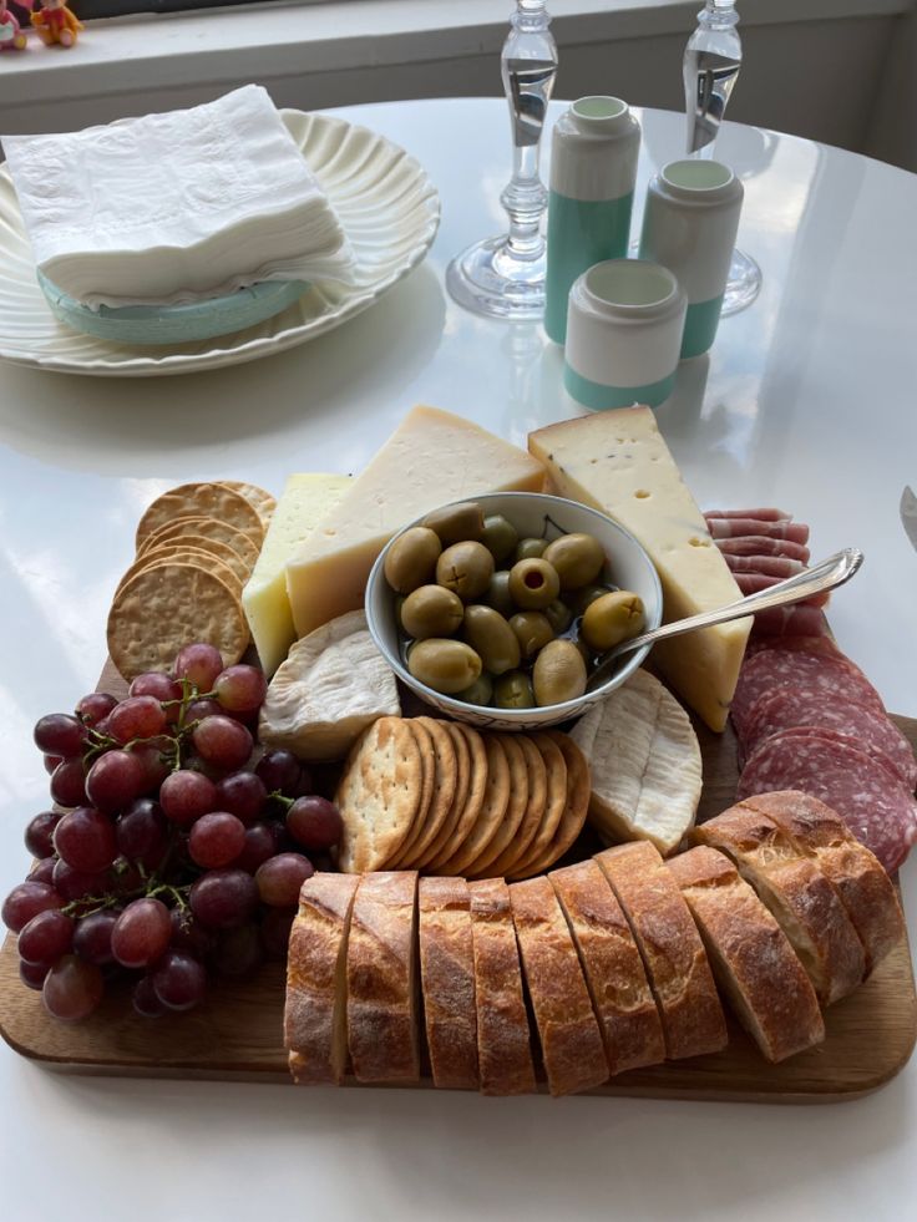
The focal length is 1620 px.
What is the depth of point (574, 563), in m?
0.651
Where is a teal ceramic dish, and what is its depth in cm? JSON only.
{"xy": [175, 317], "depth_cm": 82.2}
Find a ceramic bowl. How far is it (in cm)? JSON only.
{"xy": [528, 525], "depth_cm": 68.3}
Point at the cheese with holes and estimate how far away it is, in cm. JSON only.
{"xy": [665, 532], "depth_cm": 68.6}
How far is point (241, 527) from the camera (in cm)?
73.3
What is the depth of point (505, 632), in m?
0.628
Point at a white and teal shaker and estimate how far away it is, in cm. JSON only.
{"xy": [587, 194], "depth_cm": 79.8}
